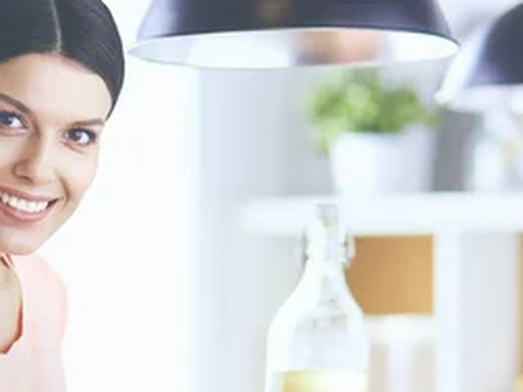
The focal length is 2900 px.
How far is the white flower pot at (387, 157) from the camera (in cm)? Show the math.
Edge pixels: (329, 166), (434, 157)
True size: about 18.0 cm
Apparent size = sqrt((434 - 329)^2 + (166 - 157)^2) = 105 px
Depth = focal length * true size / apparent size = 2900 * 18.0 / 105 = 497.1 cm
